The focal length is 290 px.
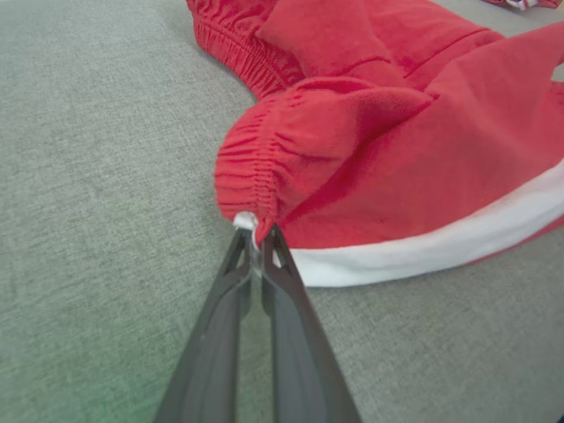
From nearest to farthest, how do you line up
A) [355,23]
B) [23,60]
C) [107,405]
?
[107,405]
[355,23]
[23,60]

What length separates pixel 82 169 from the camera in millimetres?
105

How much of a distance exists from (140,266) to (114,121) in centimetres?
7.2

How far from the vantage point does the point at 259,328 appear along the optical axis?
0.299 feet

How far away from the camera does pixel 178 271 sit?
0.307 feet

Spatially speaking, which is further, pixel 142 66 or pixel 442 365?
pixel 142 66

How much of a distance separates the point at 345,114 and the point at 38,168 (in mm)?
117

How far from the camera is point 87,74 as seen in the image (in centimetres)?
13.6

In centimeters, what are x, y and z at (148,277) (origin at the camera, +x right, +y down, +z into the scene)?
(-4.4, 2.2, 9.0)

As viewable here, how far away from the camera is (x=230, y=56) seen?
147 mm

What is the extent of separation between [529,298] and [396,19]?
0.468ft

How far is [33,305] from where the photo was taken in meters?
0.079

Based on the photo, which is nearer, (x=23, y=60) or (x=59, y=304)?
(x=59, y=304)

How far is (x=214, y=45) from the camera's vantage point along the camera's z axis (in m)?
0.150

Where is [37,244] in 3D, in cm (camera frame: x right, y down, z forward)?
(-8.3, 1.1, 8.7)

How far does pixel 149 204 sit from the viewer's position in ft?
0.337

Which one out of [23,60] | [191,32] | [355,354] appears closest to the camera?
[355,354]

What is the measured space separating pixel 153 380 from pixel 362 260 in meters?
0.076

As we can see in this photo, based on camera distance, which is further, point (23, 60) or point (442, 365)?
point (23, 60)

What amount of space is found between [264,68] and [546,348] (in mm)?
160

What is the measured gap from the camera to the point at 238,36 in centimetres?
14.0

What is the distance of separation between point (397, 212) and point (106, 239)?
104mm

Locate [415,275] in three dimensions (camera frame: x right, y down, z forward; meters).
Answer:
(0.049, 0.024, 0.113)
